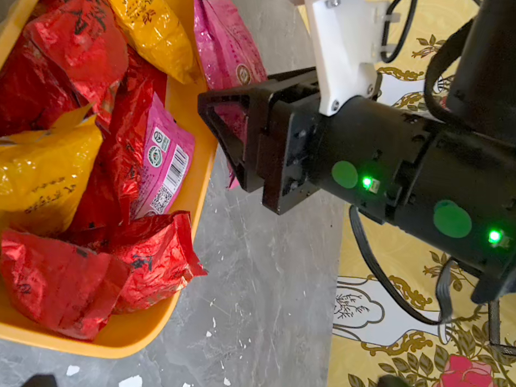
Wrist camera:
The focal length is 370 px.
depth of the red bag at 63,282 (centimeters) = 16.3
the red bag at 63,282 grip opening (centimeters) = 5.2
